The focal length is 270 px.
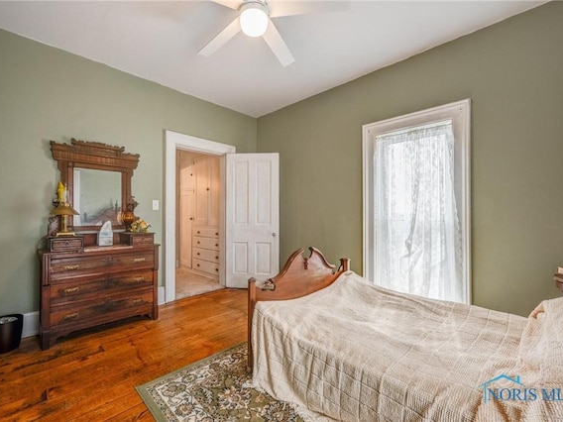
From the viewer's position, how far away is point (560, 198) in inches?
81.5

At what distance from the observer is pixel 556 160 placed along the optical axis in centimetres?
209

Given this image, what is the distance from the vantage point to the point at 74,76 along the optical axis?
2640 millimetres

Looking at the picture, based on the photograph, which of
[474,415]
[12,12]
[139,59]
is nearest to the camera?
[474,415]

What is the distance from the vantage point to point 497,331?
1.50m

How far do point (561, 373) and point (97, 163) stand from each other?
3572 mm

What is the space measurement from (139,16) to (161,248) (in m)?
2.39

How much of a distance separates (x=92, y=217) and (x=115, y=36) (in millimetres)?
1778

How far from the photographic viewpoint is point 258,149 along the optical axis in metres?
4.52

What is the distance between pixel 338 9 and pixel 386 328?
79.7 inches

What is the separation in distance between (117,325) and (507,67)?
4270 mm

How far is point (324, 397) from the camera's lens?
1.31 meters

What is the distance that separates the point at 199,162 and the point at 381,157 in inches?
134

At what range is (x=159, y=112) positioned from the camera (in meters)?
3.29

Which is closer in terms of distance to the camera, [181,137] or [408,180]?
[408,180]

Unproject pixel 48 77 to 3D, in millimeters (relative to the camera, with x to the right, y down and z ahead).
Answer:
(-2266, -1291, 2484)

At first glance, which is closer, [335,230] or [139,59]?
[139,59]

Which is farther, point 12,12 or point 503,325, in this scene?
point 12,12

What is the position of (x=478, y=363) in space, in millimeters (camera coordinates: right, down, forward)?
(838, 651, 1174)

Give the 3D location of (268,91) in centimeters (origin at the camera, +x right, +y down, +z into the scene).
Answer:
(-19, -160, 355)

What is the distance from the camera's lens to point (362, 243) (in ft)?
10.4

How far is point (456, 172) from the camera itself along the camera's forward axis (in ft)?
8.28

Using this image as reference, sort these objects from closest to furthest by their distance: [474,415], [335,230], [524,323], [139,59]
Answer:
[474,415]
[524,323]
[139,59]
[335,230]
